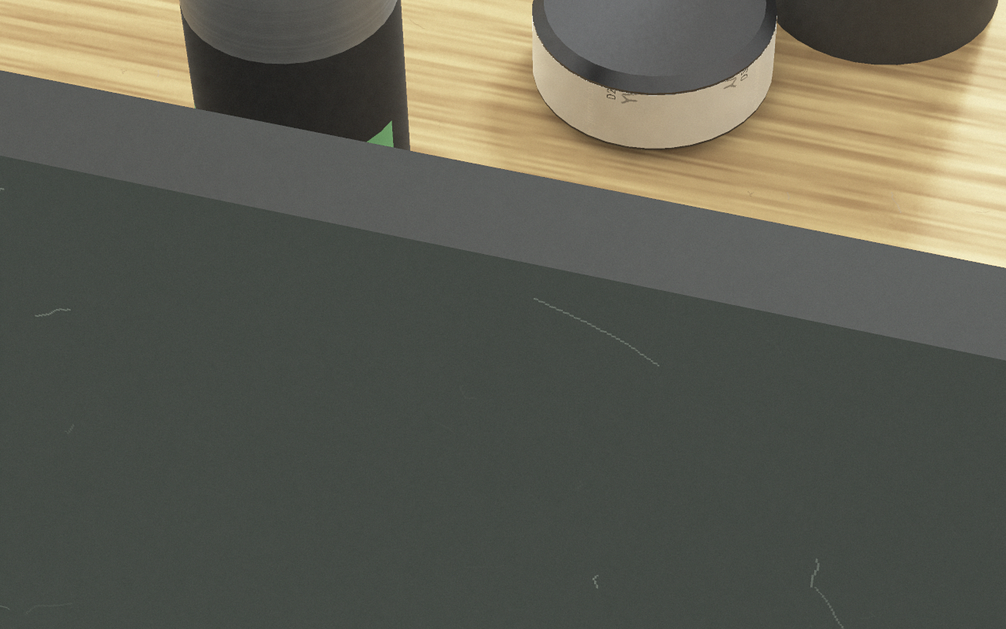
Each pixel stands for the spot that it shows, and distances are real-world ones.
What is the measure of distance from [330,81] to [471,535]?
0.293 m

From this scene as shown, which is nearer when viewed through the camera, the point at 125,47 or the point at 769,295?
the point at 769,295

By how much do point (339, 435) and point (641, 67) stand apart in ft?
1.366

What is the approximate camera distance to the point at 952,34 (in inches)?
36.41

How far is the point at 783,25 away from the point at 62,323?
504mm

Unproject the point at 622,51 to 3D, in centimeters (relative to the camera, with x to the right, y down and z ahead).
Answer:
(4.0, -8.9, 88.4)

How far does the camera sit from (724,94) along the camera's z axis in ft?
2.905

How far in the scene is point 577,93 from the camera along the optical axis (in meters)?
0.890

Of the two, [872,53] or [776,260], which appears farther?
[872,53]

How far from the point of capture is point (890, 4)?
0.907 meters

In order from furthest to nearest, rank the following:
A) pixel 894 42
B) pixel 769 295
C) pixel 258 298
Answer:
pixel 894 42 > pixel 258 298 > pixel 769 295

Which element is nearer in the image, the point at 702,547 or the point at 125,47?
the point at 702,547

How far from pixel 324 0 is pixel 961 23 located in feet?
0.925

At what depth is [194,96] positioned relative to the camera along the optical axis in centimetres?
79.4

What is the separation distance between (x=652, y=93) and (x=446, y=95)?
0.084 m

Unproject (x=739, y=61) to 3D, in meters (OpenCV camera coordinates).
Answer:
(0.080, -0.086, 0.883)

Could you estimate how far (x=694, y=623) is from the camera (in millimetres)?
495

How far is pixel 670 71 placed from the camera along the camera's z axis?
87.7 centimetres

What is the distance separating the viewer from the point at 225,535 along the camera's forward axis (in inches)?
20.43

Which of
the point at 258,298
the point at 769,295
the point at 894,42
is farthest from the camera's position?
the point at 894,42

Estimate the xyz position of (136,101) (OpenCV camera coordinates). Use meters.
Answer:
(-0.065, -0.038, 0.460)

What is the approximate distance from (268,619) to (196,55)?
27.6 cm

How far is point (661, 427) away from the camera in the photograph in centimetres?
45.4
